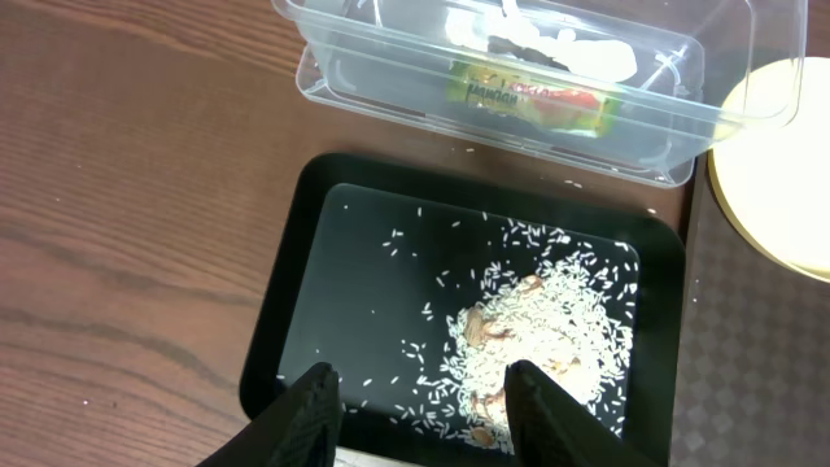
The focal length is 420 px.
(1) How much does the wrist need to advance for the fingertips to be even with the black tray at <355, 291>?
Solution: Approx. 19.3 centimetres
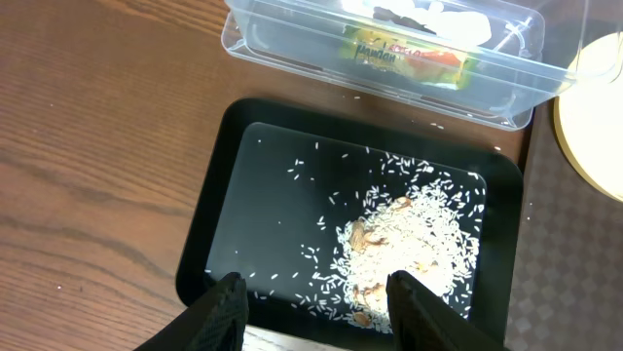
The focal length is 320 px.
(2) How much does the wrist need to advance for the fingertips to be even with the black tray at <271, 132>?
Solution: Approx. 23.3 centimetres
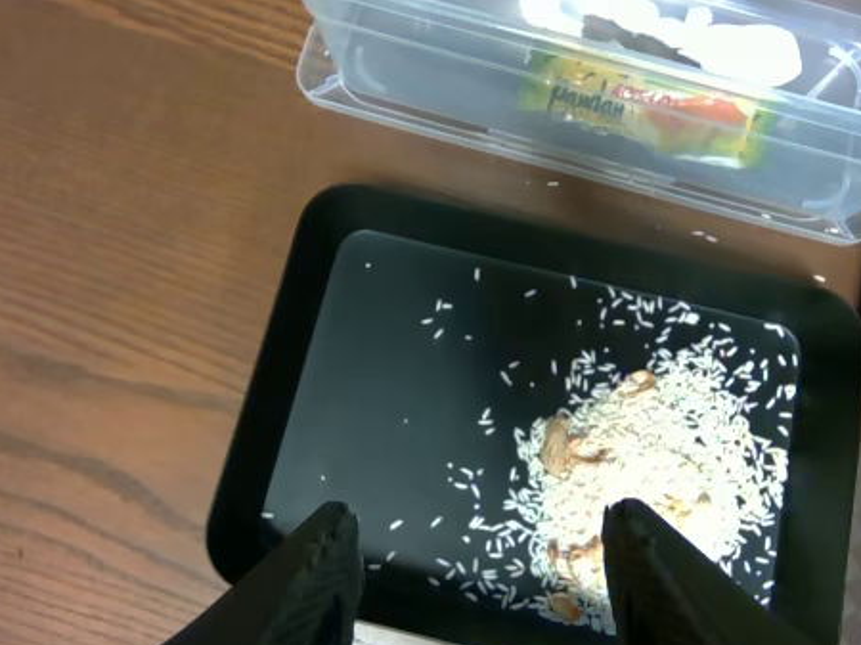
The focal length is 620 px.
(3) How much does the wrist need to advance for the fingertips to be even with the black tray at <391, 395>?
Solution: Approx. 19.2 centimetres
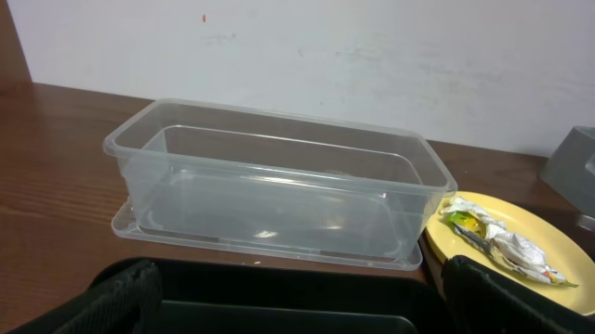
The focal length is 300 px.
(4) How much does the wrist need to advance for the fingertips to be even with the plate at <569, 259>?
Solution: Approx. 19.0 centimetres
